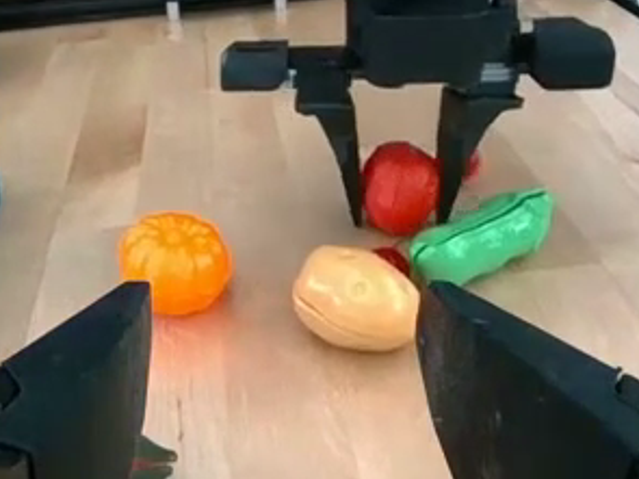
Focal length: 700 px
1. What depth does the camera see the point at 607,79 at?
I'd estimate 33.8 centimetres.
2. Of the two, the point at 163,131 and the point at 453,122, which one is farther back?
I'd go with the point at 163,131.
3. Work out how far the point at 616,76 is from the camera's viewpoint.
The camera is 53.2 centimetres from the point at 616,76.
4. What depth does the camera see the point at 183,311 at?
32.3 centimetres, roughly.
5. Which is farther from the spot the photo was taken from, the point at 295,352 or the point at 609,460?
Looks like the point at 295,352.
